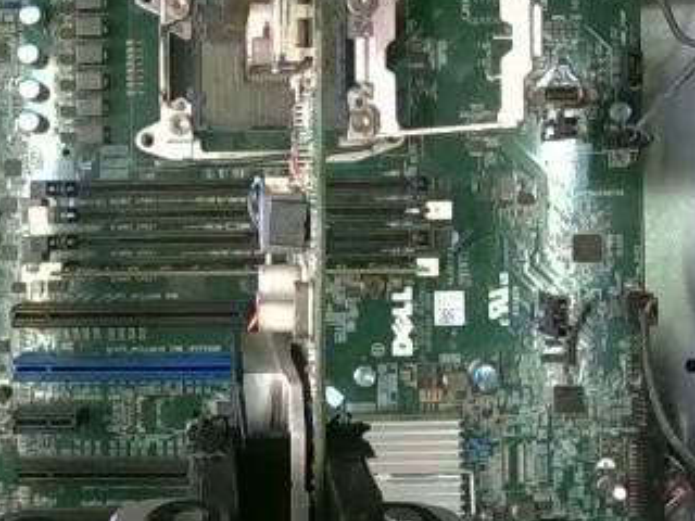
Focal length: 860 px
Measured from the camera, the farther of the gpu at pixel (283, 350) and the spot at (368, 307) is the spot at (368, 307).
The distance between the lens and the motherboard at pixel (491, 328) is 0.34 metres.
For the spot at (646, 157) versus the spot at (348, 435), the deeper object is the spot at (646, 157).
Along the camera's viewing axis, the spot at (378, 472) is 0.33 metres out.
